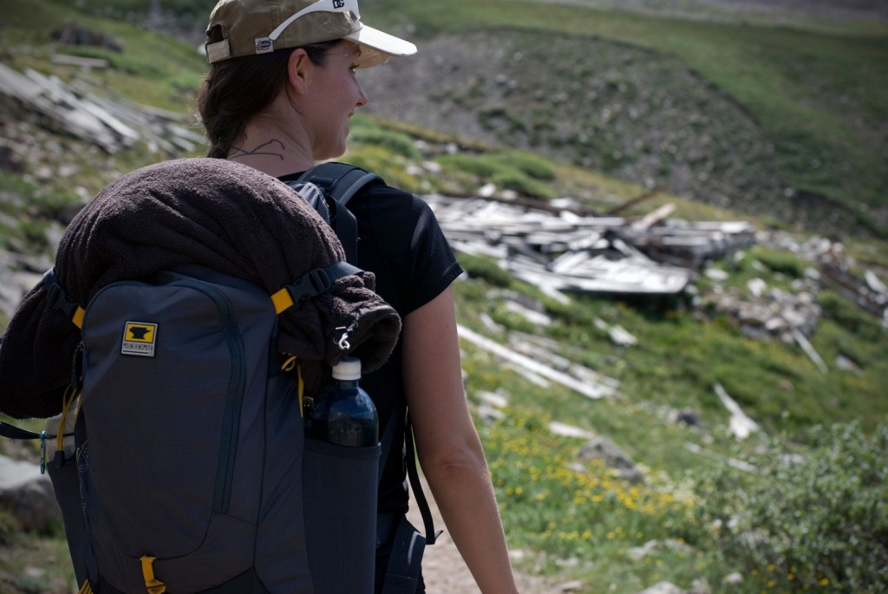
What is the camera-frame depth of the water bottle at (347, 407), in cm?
183.4
